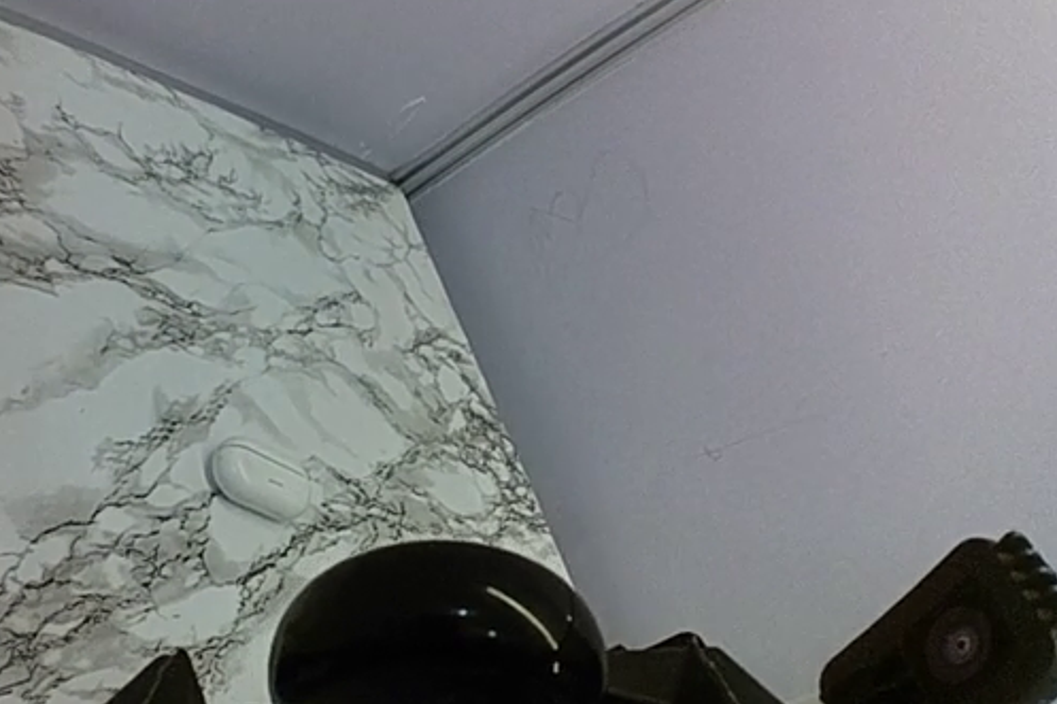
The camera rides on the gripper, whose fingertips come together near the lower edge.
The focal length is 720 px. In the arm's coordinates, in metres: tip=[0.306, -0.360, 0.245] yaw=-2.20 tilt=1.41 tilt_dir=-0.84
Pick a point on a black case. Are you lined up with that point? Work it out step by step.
Black case: pixel (430, 647)
Where the gripper would land if lowered straight down: (438, 696)
Offset right in the image ≈ -0.014 m
Offset up in the image ≈ 0.001 m
Image right, in the arm's axes = (cos(yaw), sin(yaw)) = (cos(-2.20), sin(-2.20)) = (-0.589, -0.808)
Image up, in the arm's axes = (-sin(yaw), cos(yaw)) = (0.808, -0.589)
Move = offset right × image right + offset up × image up = -0.014 × (-0.589, -0.808) + 0.001 × (0.808, -0.589) = (0.009, 0.011) m
New position = tip + move = (0.306, -0.360) + (0.009, 0.011) = (0.315, -0.349) m
Length of the move = √(0.009² + 0.011²) = 0.014 m
Lined up (within 0.02 m)? 0.014 < 0.02, so yes
